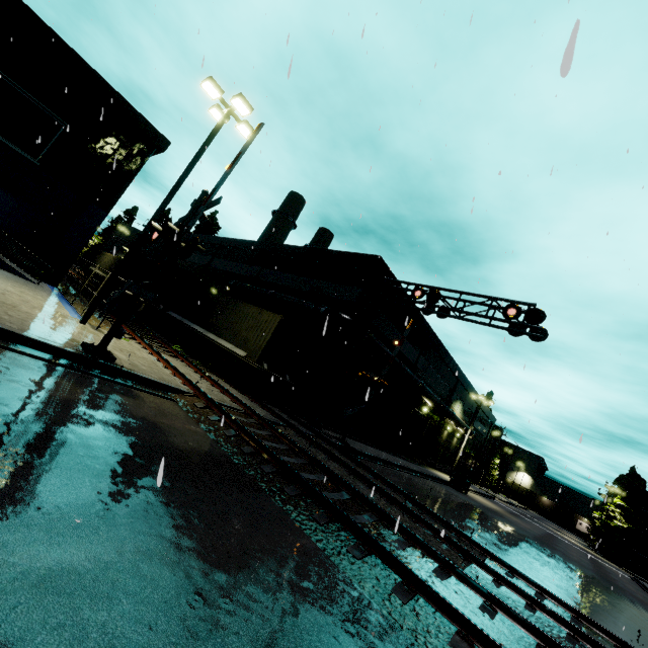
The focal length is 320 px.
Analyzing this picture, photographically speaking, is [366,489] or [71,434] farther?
[366,489]

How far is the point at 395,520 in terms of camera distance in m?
7.27

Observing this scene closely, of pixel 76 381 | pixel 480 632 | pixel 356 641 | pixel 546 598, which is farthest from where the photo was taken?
pixel 546 598

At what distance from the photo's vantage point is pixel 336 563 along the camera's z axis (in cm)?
478

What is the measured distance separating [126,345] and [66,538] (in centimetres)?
990

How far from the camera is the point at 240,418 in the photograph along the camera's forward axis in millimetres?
10039

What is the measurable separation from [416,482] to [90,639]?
20.0 meters

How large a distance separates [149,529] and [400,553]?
190 inches

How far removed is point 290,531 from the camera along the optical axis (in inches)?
201

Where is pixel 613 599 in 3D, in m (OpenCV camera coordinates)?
(13.61, 12.99, 15.25)

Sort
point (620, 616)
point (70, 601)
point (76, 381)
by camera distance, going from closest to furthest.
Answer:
point (70, 601)
point (76, 381)
point (620, 616)

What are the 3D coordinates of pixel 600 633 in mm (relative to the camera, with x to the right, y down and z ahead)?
(6674, 7455, 7809)

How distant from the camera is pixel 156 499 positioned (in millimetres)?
4066

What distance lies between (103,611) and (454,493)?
27.4 metres

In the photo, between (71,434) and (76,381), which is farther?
(76,381)

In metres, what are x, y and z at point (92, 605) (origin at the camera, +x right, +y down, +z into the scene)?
(-1.70, 2.08, 2.38)

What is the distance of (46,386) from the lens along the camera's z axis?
556 cm

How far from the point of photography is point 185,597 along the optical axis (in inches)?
113

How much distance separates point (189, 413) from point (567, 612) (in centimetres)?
1111

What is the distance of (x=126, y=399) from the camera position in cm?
701

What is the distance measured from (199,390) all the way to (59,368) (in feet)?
12.1

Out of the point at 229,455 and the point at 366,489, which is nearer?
the point at 229,455

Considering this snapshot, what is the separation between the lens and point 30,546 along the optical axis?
2584mm
